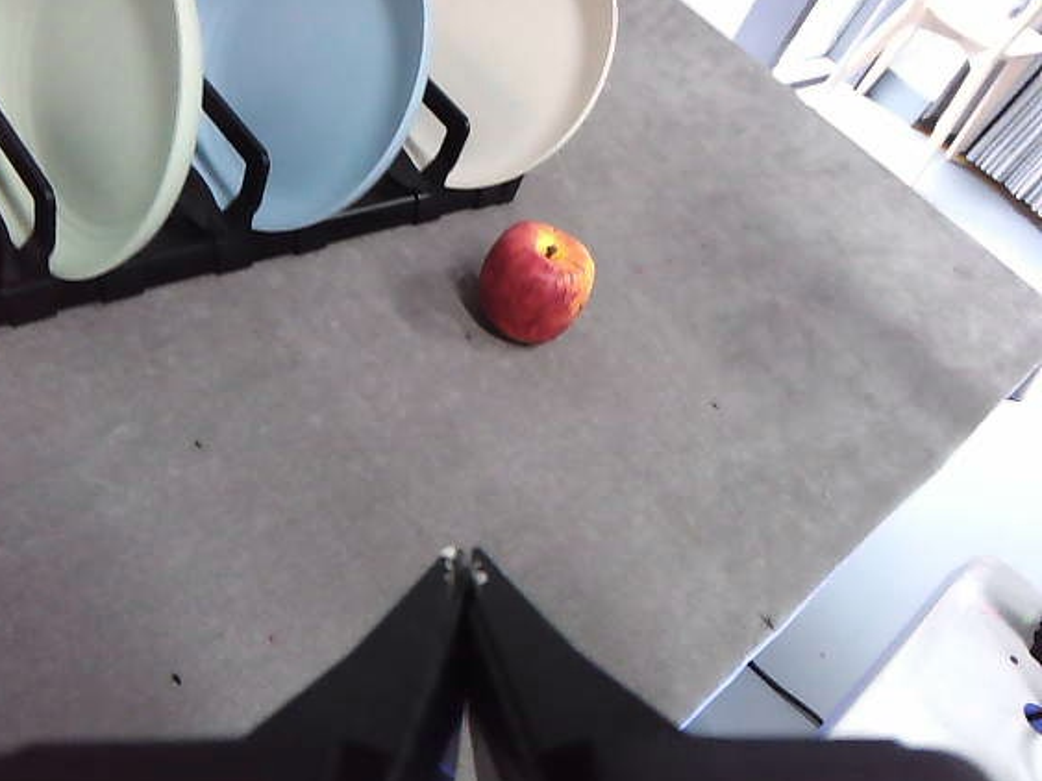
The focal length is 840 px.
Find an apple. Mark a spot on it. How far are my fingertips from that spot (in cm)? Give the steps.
Where the fingertips would meet: pixel (462, 577), depth ≈ 13.3 cm
Apple: pixel (537, 269), depth ≈ 51.2 cm
Forward = object depth − fingertip depth = 51.2 − 13.3 = 37.9 cm
Right of the fingertips ≈ 4.5 cm
Down from the fingertips ≈ -11.2 cm
Total distance = √(forward² + right² + down²) = √(37.9² + 4.5² + (-11.2)²) = 39.8 cm
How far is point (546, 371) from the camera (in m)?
0.549
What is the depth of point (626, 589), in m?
0.462
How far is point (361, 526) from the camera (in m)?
0.433
